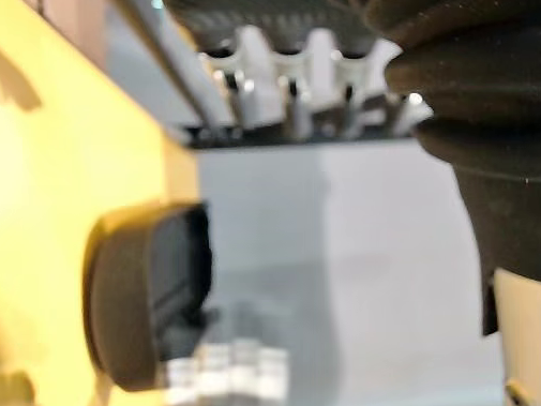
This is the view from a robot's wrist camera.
Which is at less depth: the surface at column 118, row 397 or the surface at column 13, row 302?
the surface at column 13, row 302
Determine the distance from the surface at column 118, row 397 to the surface at column 390, row 54. Roughly is fine. Say it as you would aloud.
three hundred three millimetres
Distance of the surface at column 286, row 20 relative to the surface at column 440, row 99? Roughly is fine. Say it as you would aloud.
forty-six millimetres
is the surface at column 286, row 20 further away than 200 millimetres from cam
(yes/no)
no
